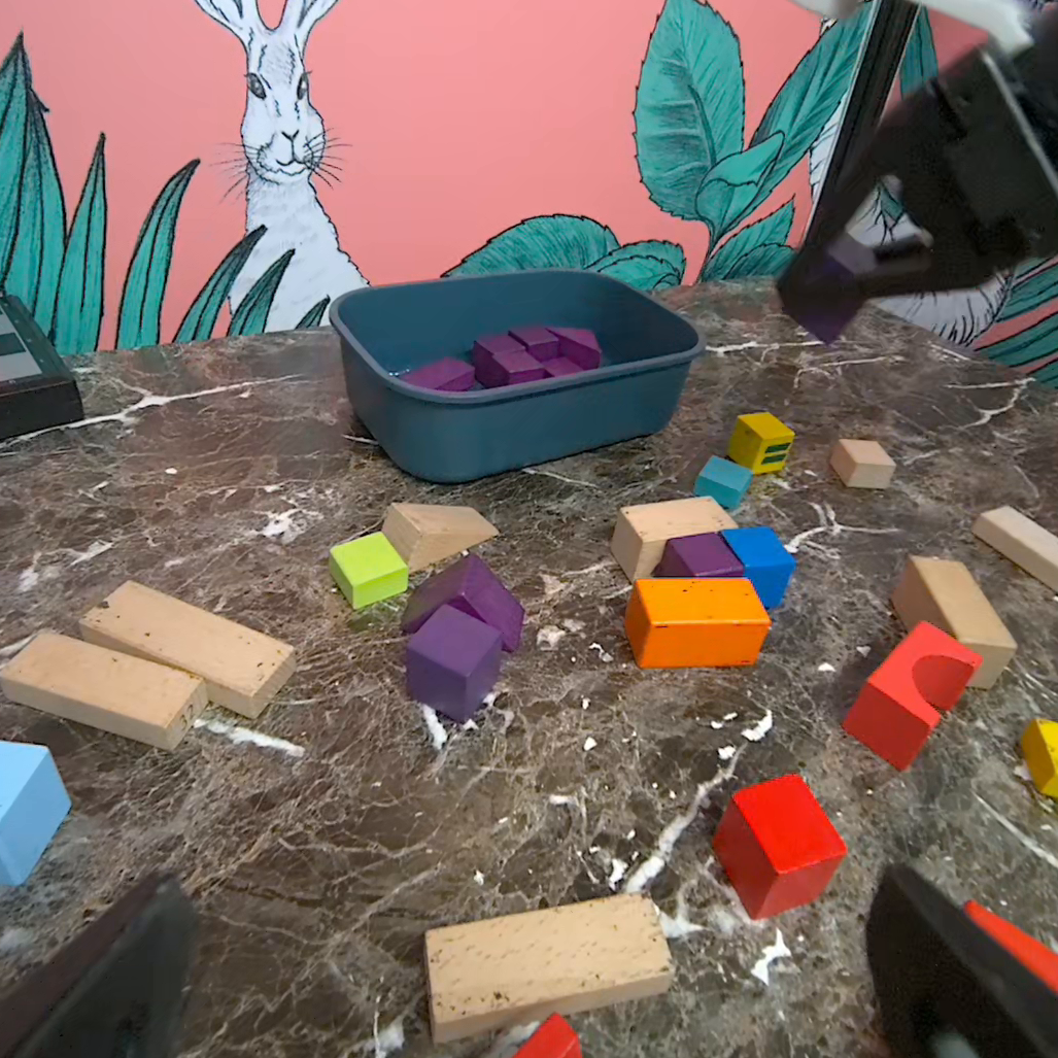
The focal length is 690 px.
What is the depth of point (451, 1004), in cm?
19.8
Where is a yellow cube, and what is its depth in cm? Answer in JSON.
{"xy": [759, 445], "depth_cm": 45.9}
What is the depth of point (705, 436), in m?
0.51
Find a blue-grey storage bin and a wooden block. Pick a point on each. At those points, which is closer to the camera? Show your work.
Blue-grey storage bin: pixel (450, 437), depth ~ 40.1 cm
Wooden block: pixel (559, 960), depth ~ 21.1 cm
Compare the depths: 21.1 < 40.1
Closer to the camera: wooden block
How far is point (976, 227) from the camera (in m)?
0.23
